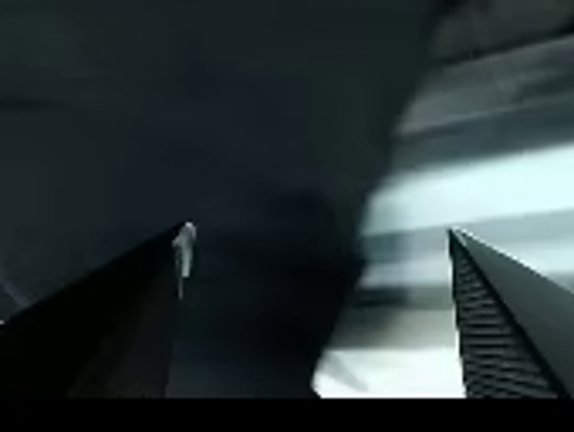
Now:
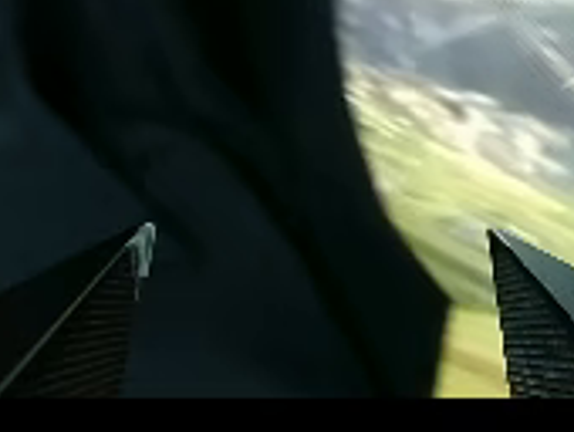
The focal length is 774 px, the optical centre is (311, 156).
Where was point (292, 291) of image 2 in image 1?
out of view
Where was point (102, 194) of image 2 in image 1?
out of view
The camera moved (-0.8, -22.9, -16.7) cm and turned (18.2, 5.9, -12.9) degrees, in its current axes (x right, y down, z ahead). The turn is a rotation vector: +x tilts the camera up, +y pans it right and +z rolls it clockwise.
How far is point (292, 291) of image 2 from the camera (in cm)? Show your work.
In image 1: out of view, so can't triangulate
Estimated depth ≈ 28.6 cm
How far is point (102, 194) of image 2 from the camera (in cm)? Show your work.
In image 1: out of view, so can't triangulate
Estimated depth ≈ 31.4 cm
